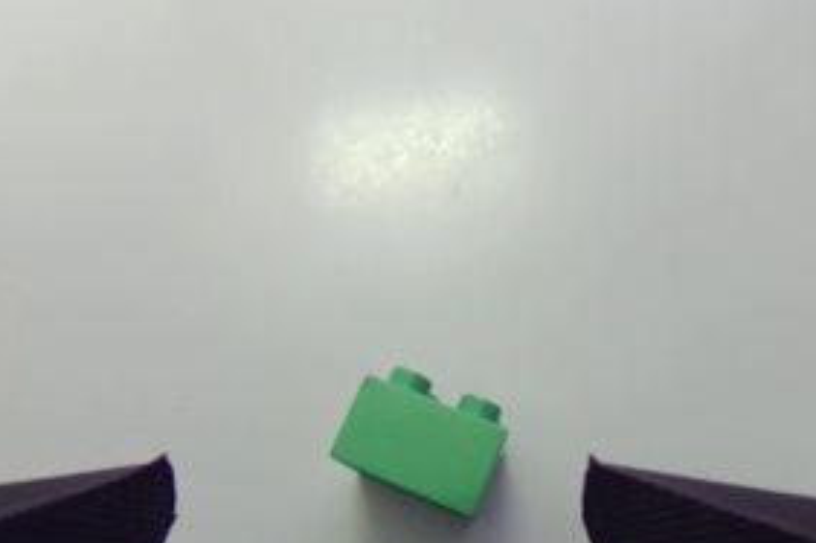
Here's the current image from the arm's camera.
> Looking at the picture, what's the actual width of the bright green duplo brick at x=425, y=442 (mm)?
Around 20 mm
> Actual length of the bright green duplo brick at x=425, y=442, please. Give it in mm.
Around 32 mm
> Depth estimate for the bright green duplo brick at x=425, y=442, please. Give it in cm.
Around 13.0 cm
